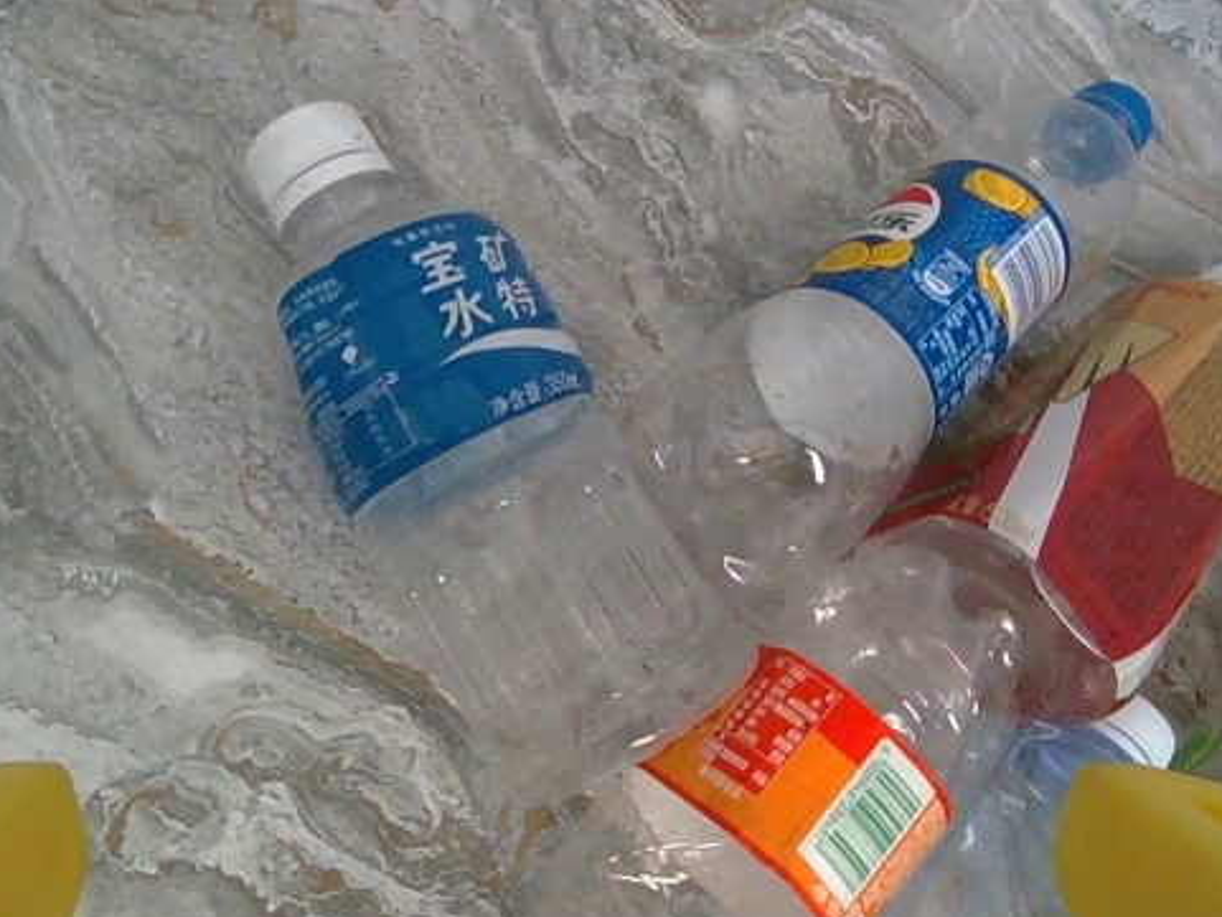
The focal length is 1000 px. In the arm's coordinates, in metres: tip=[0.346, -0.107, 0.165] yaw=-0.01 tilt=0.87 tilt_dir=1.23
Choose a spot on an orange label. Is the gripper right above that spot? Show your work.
Orange label: at (791, 763)
Going straight down, the gripper lands at: (327, 821)
Gap right in the picture ≈ 0.086 m
Gap up in the picture ≈ 0.012 m
Picture right, in the arm's axes = (cos(yaw), sin(yaw)) = (cos(-0.01), sin(-0.01)) = (1.000, -0.010)
Picture up, in the arm's axes = (-sin(yaw), cos(yaw)) = (0.010, 1.000)
Move = gap right · picture right + gap up · picture up = 0.086 · (1.000, -0.010) + 0.012 · (0.010, 1.000) = (0.086, 0.011) m
New position = tip + move = (0.346, -0.107) + (0.086, 0.011) = (0.432, -0.096) m
Distance to move = √(0.086² + 0.011²) = 0.087 m
Lined up (within 0.02 m)? 0.087 ≥ 0.02, so no
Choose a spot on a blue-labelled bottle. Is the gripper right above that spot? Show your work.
Blue-labelled bottle: at (572, 633)
Going straight down, the gripper lands at: (327, 821)
Gap right in the picture ≈ 0.037 m
Gap up in the picture ≈ 0.035 m
Picture right, in the arm's axes = (cos(yaw), sin(yaw)) = (cos(-0.01), sin(-0.01)) = (1.000, -0.010)
Picture up, in the arm's axes = (-sin(yaw), cos(yaw)) = (0.010, 1.000)
Move = gap right · picture right + gap up · picture up = 0.037 · (1.000, -0.010) + 0.035 · (0.010, 1.000) = (0.037, 0.035) m
New position = tip + move = (0.346, -0.107) + (0.037, 0.035) = (0.383, -0.072) m
Distance to move = √(0.037² + 0.035²) = 0.051 m
Lined up (within 0.02 m)? 0.051 ≥ 0.02, so no
